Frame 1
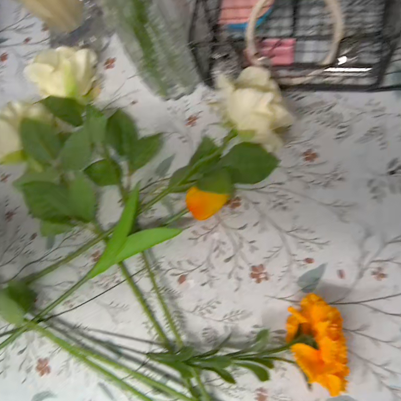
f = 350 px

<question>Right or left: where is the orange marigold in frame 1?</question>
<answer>right</answer>
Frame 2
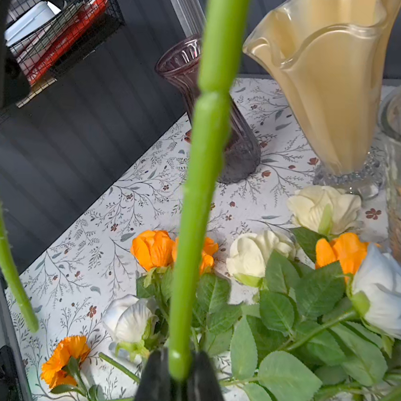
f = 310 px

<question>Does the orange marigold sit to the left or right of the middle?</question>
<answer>left</answer>
